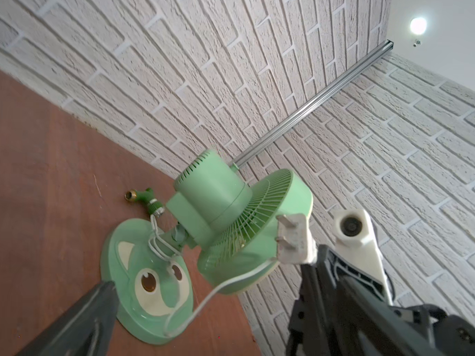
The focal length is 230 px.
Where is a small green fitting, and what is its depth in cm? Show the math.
Location: (143, 197)
Edges: (131, 189), (163, 210)
Size in pixels = √((163 - 131)² + (210 - 189)²) = 38 px
Actual size ≈ 8.4 cm
Distance = focal length × actual size / size in pixels = 230 × 8.4 / 38 = 50.8 cm
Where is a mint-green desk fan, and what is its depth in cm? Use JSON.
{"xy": [226, 213], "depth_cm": 35.6}
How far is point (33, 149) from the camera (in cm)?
36.9
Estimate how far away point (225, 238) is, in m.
0.34
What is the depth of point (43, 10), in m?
0.42
